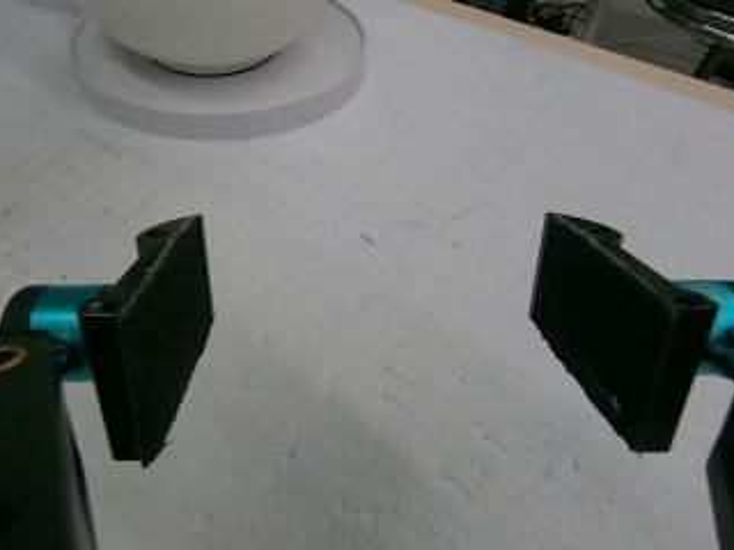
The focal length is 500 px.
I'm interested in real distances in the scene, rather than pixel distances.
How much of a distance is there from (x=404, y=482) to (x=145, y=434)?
0.295ft

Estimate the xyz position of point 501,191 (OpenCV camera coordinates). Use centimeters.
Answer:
(6.1, -3.9, 23.5)

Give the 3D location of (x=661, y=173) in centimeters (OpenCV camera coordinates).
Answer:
(14.4, -5.0, 25.5)

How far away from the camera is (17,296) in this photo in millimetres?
82

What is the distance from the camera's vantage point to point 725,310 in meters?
0.08

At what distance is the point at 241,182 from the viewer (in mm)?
222

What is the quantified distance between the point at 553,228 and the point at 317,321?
0.311 feet

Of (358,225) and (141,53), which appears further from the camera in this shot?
(141,53)

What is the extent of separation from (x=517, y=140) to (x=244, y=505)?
0.701 ft

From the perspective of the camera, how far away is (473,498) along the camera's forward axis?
0.14m

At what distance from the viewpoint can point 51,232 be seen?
0.19m

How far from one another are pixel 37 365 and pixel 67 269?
5.37 inches

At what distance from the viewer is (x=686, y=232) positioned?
229mm

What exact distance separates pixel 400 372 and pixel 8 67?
0.913ft

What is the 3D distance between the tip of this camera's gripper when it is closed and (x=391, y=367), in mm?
63

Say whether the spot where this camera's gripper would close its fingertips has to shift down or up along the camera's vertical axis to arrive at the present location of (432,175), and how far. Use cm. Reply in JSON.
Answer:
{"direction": "up", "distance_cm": 5.3}

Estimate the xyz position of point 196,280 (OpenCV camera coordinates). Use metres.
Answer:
(-0.037, 0.001, 0.106)

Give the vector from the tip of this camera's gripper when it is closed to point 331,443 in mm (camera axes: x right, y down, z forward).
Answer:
(-12, 45, 38)

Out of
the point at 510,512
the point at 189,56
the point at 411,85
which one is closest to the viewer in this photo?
the point at 510,512

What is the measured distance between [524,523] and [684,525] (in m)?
0.05

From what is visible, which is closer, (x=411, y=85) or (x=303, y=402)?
(x=303, y=402)

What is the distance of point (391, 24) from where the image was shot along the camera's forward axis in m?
0.34

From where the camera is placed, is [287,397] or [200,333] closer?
[200,333]

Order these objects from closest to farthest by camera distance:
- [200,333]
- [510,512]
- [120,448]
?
[120,448] < [200,333] < [510,512]

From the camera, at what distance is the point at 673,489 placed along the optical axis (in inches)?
6.06

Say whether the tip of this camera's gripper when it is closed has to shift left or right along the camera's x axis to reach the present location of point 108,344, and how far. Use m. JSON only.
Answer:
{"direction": "left", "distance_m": 0.039}

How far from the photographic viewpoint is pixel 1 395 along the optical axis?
0.06m
